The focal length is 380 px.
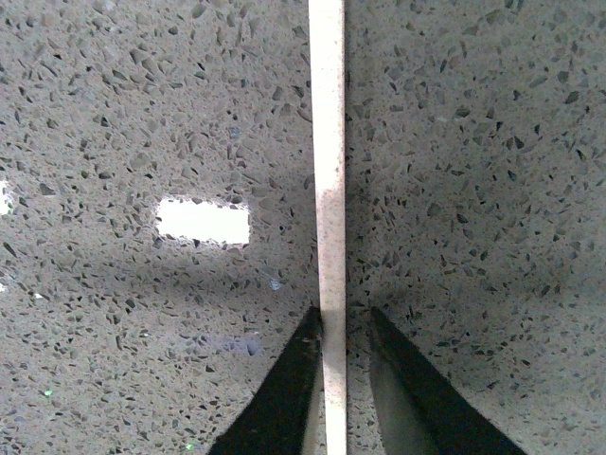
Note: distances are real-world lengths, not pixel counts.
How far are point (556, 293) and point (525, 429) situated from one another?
0.044 meters

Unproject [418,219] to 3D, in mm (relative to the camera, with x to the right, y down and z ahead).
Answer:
(28, -3, 92)

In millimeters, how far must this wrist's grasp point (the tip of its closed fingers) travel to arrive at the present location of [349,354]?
14

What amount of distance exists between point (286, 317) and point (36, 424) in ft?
0.302

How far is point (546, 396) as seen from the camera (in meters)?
0.106

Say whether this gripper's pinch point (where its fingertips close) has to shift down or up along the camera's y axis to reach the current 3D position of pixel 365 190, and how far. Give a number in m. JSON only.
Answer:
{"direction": "up", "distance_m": 0.033}

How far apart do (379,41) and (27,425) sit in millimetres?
153

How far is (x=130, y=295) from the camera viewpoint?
0.104 m

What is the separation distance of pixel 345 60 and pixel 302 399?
70 mm

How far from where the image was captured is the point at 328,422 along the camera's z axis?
0.362 feet

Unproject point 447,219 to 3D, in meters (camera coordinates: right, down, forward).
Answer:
(0.035, -0.003, 0.092)

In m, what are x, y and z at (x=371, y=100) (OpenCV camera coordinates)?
(0.015, -0.029, 0.084)

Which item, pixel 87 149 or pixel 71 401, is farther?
pixel 71 401

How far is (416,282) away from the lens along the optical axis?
0.097 meters

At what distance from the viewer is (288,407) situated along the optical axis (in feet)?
0.212

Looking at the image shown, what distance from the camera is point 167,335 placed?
0.107 meters

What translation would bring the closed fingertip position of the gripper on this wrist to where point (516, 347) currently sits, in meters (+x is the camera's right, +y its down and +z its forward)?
(0.050, 0.009, 0.001)

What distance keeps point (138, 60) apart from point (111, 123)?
16 millimetres

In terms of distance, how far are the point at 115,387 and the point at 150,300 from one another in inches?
1.32

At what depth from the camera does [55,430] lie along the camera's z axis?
0.397 feet

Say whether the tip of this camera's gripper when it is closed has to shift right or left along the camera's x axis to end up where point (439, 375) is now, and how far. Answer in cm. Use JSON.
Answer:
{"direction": "right", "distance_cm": 1.9}

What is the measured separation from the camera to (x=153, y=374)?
0.366 feet

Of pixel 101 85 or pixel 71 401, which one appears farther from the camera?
pixel 71 401

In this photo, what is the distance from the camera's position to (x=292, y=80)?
8.4 cm

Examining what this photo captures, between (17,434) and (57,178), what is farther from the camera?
(17,434)
